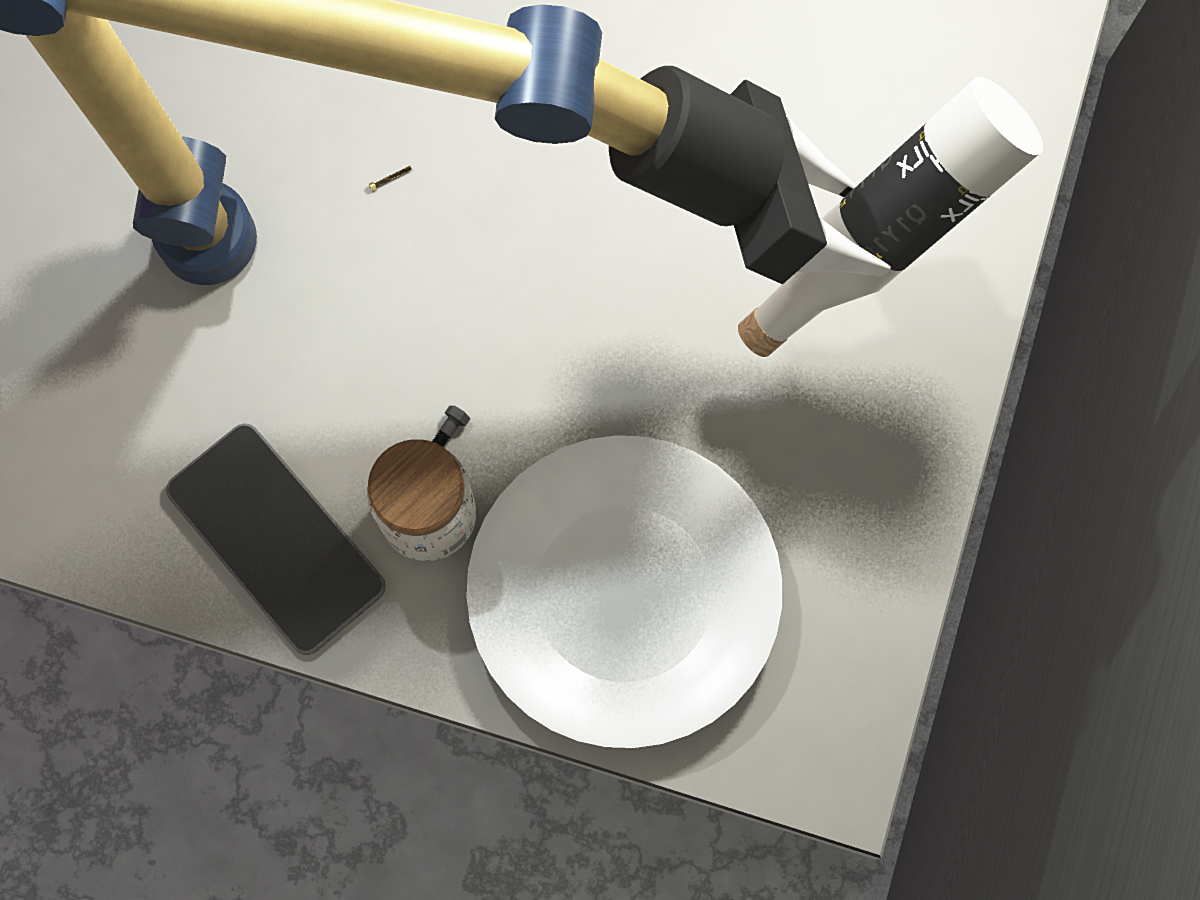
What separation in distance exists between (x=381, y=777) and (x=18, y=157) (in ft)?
3.123

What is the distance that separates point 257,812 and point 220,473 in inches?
34.88

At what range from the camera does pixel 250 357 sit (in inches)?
49.98

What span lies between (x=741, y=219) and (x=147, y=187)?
0.383m

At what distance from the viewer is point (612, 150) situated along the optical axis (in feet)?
3.448

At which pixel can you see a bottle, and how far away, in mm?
(908, 204), 1092 mm

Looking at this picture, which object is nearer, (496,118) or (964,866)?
(496,118)

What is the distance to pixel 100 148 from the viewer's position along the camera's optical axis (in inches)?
51.47

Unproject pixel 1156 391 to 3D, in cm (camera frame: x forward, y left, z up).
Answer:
(143.7, -44.7, 4.7)

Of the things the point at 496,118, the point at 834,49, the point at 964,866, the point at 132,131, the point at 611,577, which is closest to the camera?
the point at 496,118

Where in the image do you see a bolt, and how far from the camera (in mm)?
[451,424], 1245 mm

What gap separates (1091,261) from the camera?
192.4 centimetres

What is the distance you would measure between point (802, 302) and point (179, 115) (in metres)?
0.489

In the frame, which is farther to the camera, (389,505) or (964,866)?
(964,866)

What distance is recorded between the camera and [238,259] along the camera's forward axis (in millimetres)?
1263

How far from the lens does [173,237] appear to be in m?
1.203

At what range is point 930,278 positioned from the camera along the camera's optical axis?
1285 millimetres

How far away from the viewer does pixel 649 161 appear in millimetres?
1017

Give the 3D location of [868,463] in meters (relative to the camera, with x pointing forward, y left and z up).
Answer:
(1.253, -0.188, -0.009)
